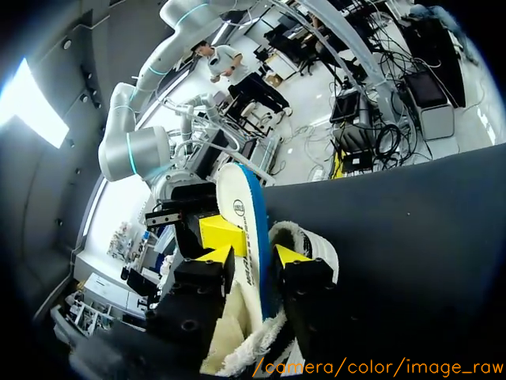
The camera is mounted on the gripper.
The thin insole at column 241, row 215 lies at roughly 0.11 m from the camera.
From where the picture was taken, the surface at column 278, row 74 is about 3.42 m away.
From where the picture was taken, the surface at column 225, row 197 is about 0.13 m away.
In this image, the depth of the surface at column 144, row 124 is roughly 3.89 m.
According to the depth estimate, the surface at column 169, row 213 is 0.17 m from the camera.
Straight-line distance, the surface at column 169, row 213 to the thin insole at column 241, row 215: 0.10 m.
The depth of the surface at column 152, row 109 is 3.95 m.
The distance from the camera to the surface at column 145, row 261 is 3.26 m.
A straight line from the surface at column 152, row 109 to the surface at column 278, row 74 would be 3.71 m long.
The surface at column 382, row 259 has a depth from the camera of 0.10 m.
